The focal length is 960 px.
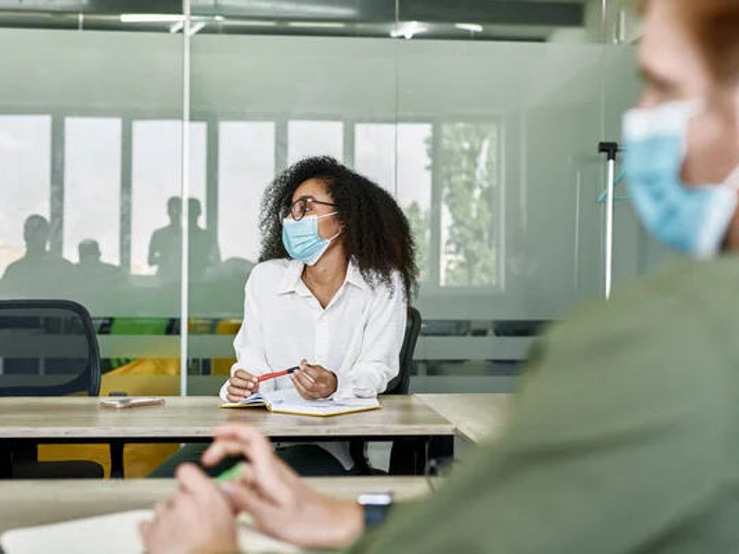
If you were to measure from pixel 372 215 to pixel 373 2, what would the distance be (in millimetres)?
2020

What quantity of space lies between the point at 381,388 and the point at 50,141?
2742 millimetres

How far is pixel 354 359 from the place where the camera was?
3121mm

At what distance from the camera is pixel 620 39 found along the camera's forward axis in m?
5.11

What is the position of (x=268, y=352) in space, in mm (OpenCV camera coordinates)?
(-333, 249, 3162)

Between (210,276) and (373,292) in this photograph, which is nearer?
(373,292)

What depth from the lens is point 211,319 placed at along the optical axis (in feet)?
16.2

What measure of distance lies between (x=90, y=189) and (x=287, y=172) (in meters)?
1.41

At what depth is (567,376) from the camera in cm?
55

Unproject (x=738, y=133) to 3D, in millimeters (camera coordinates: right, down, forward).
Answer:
(257, -100, 674)

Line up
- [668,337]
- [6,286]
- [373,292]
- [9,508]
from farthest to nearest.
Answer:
[6,286], [373,292], [9,508], [668,337]

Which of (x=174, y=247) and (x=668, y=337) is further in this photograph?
(x=174, y=247)

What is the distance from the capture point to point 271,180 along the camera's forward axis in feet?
16.3

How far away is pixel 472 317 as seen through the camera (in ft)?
16.4

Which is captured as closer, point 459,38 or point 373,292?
point 373,292

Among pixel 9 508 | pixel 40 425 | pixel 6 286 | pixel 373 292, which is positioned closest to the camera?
pixel 9 508

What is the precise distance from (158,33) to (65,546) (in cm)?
417

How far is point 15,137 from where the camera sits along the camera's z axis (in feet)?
15.9

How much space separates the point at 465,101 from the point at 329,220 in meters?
2.01

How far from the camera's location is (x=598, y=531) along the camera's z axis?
54cm

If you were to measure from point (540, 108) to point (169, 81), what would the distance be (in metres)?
1.94

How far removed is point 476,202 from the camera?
5067 millimetres

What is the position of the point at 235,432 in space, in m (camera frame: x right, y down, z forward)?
(-0.15, 0.17, 1.06)
